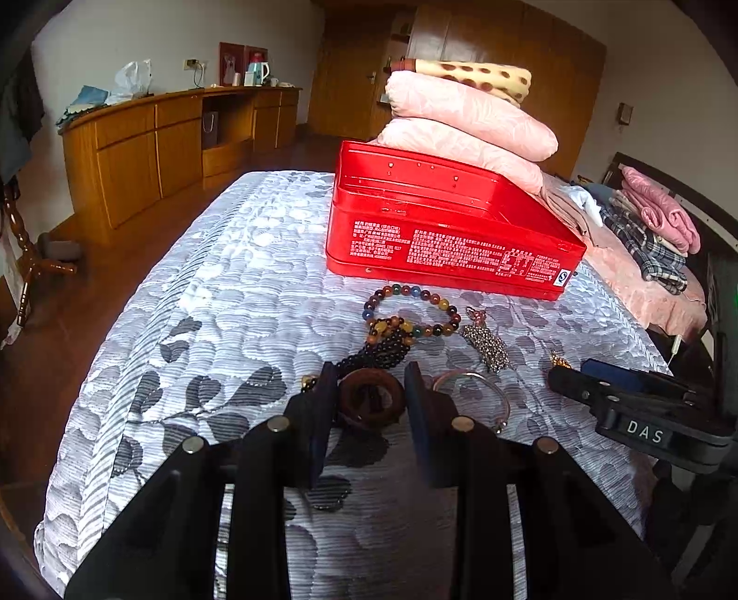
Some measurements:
| lens-to-pixel (310, 522) distance | 0.1 metres |
| pixel (569, 136) distance from lens | 2.4 metres |
| more remote of pixel (318, 418) and pixel (368, 94) | pixel (368, 94) |
| pixel (265, 135) depth estimate | 2.1 metres |
| proximity winner pixel (331, 168) vs pixel (212, 150) | pixel (212, 150) |
| 3D distance between pixel (212, 150) and pixel (331, 168) | 1.0 metres |
